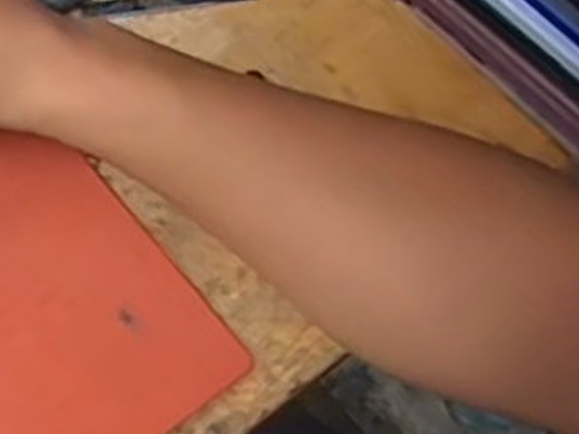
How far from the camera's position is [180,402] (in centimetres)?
42.1

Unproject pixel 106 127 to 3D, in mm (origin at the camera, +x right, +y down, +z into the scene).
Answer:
(-68, -33, 387)

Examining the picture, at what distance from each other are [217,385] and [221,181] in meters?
0.086

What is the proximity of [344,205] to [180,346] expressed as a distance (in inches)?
3.60

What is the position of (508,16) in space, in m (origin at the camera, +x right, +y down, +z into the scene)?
(0.098, -0.093, 0.515)

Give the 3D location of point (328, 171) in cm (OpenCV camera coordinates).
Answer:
(1.3, -1.6, 39.0)

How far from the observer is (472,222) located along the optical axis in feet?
1.271

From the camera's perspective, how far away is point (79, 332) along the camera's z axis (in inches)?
16.63

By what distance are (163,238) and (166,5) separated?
11.7 cm

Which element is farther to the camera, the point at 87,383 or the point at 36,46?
the point at 87,383

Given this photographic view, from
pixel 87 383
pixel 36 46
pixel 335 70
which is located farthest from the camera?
pixel 335 70

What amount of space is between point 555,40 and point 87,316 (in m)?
0.245

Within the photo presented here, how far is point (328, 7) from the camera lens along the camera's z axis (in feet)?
1.638

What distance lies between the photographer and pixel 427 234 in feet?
1.280

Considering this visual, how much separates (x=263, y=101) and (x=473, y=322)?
0.109 m

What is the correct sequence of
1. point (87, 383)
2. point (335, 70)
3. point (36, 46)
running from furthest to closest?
point (335, 70)
point (87, 383)
point (36, 46)

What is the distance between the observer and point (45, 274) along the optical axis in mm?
430

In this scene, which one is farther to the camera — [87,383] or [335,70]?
[335,70]

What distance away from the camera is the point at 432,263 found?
0.394 meters

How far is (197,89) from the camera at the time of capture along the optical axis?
0.397 m

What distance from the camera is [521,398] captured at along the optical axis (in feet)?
1.334

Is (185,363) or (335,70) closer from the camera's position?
(185,363)

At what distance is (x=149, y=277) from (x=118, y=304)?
0.056 feet
